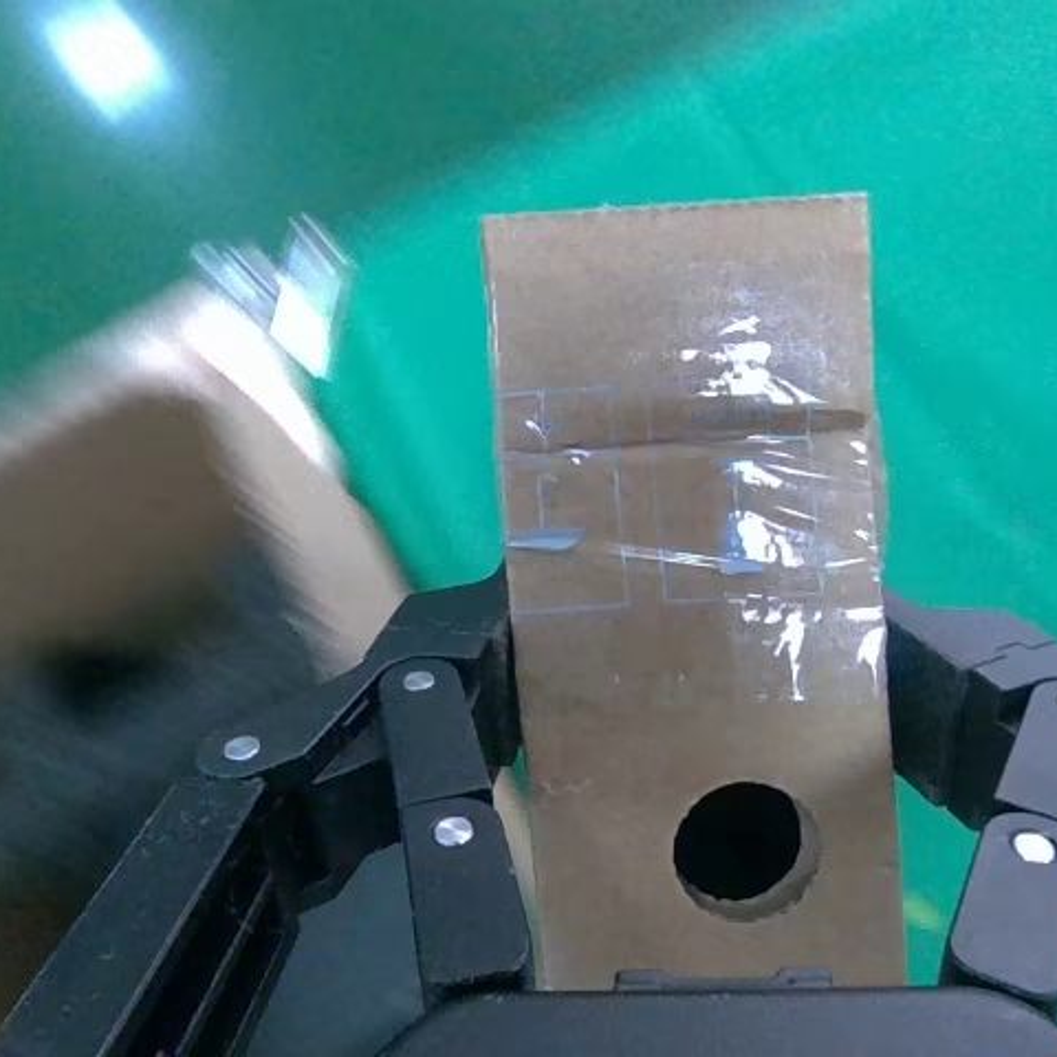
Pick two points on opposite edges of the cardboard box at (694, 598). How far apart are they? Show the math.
Real span ≈ 5.0 cm
Endpoints: (513, 607), (878, 589)
Apparent span = √((878 - 513)² + (607 - 589)²) = 365 px
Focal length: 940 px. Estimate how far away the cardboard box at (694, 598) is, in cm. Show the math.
Distance = focal length × real span / apparent span = 940 × 5.0 / 365 = 12.9 cm
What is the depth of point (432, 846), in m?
0.089
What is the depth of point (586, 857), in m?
0.134
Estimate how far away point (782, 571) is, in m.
0.129
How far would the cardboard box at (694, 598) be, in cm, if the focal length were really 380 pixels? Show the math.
Distance = focal length × real span / apparent span = 380 × 5.0 / 365 = 5.2 cm
